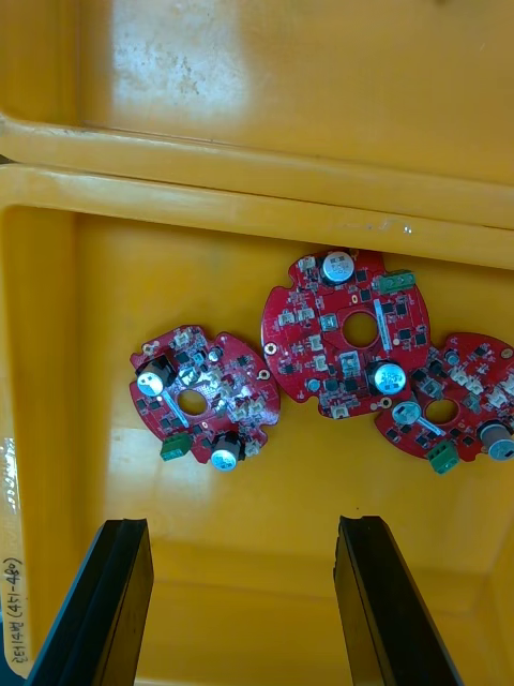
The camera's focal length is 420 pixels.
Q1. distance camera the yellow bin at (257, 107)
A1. 20.9 cm.

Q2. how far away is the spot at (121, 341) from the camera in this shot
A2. 25.3 cm.

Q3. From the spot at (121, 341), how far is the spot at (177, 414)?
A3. 5.6 cm.

